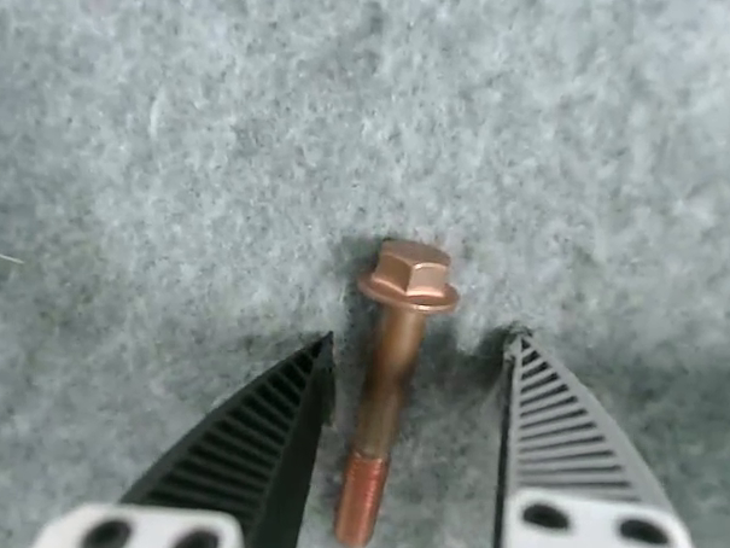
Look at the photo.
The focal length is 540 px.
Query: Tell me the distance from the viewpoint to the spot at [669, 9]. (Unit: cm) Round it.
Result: 10cm
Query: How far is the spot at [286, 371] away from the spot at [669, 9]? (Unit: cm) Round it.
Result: 10cm
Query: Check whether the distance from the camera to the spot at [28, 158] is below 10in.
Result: Yes
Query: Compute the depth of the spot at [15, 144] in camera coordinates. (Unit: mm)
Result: 120mm
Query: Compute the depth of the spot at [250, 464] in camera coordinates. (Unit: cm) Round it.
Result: 9cm
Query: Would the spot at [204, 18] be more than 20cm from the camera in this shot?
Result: No
